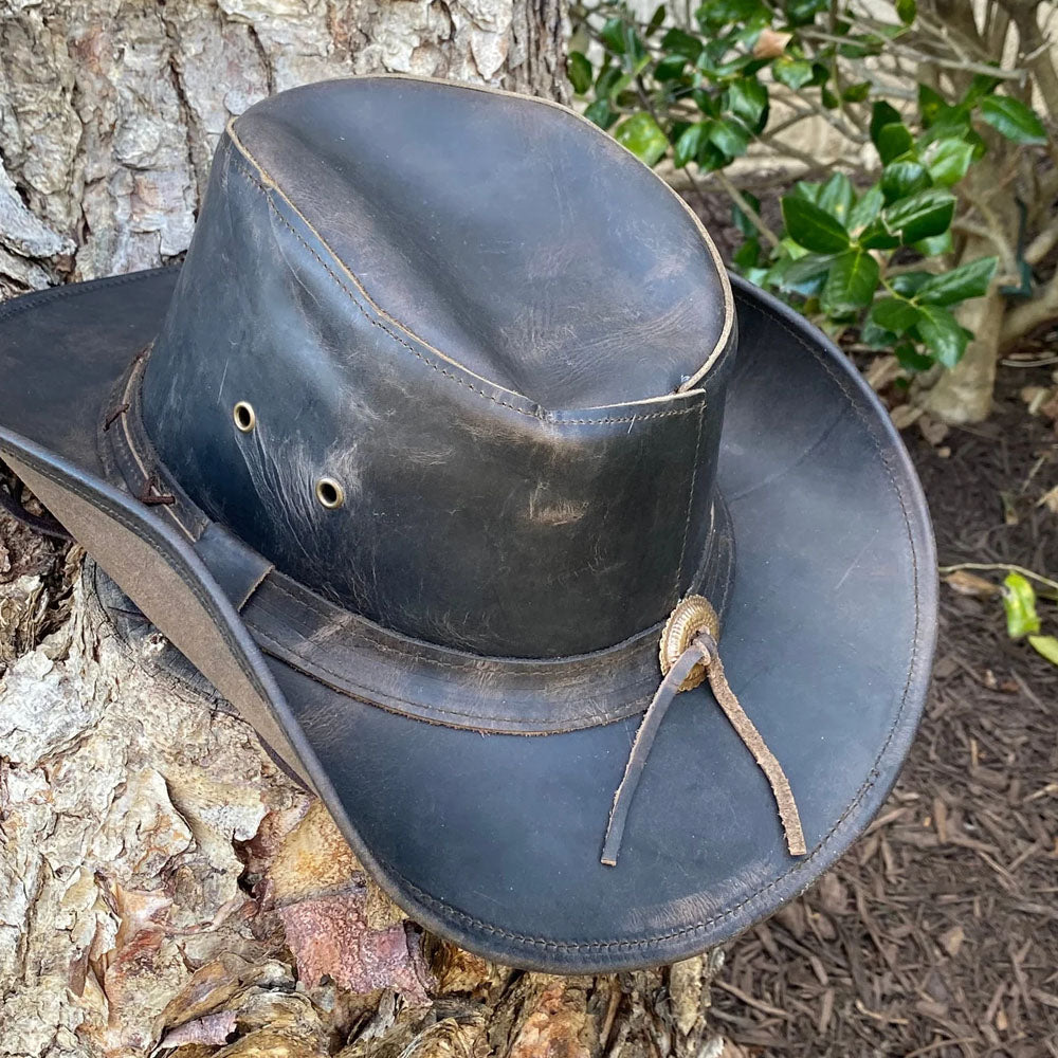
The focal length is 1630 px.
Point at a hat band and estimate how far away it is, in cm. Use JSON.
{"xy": [388, 650], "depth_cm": 49.1}
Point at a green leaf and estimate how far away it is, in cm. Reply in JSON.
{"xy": [959, 283], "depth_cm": 79.2}
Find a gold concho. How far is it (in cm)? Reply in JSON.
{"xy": [685, 633], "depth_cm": 51.6}
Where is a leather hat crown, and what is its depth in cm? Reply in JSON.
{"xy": [452, 372], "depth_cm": 44.9}
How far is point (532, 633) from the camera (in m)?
0.495
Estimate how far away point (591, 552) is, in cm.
48.5
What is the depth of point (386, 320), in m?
0.449
